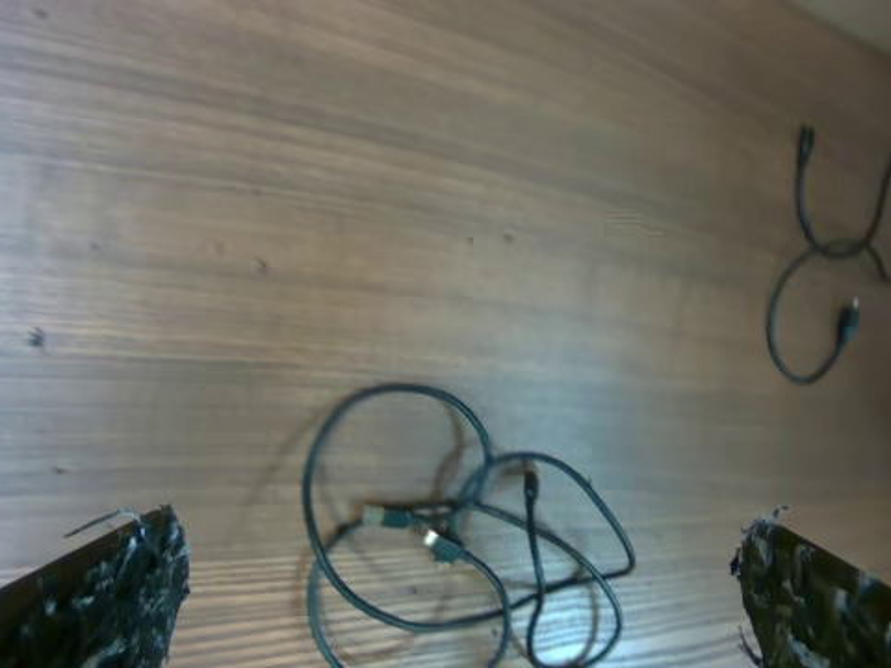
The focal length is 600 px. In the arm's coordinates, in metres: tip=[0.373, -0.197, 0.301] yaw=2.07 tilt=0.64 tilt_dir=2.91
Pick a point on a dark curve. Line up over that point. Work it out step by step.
Dark curve: at (433, 516)
Spot straight below the gripper: (247, 390)
Error right in the picture: about 0.125 m
Error up in the picture: about -0.093 m
Picture right, in the arm's axes = (cos(yaw), sin(yaw)) = (cos(2.07), sin(2.07)) = (-0.479, 0.878)
Picture up, in the arm's axes = (-sin(yaw), cos(yaw)) = (-0.878, -0.479)
Move = error right * picture right + error up * picture up = 0.125 * (-0.479, 0.878) + (-0.093) * (-0.878, -0.479) = (0.022, 0.154) m
Goal = tip + move = (0.373, -0.197) + (0.022, 0.154) = (0.395, -0.043) m
Length of the move = sqrt(0.022^2 + 0.154^2) = 0.156 m
Lined up before moving (within 0.02 m)? 0.156 >= 0.02, so no
